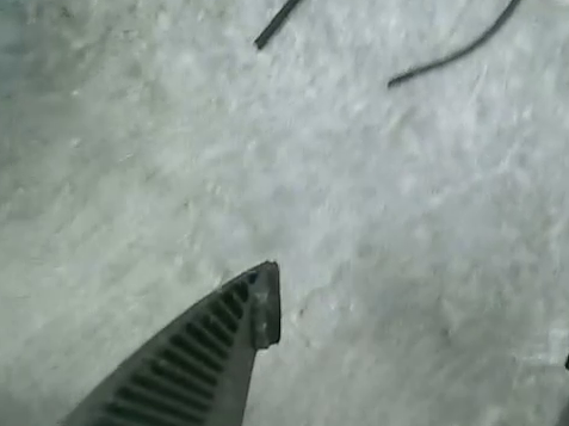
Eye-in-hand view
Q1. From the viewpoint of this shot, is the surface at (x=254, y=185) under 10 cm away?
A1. Nope.

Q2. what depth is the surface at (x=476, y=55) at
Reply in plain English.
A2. Roughly 24.5 cm from the viewpoint.

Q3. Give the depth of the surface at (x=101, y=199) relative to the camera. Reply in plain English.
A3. That's 23.0 cm.

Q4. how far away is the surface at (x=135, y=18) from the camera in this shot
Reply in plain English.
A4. Its depth is about 23.6 cm.

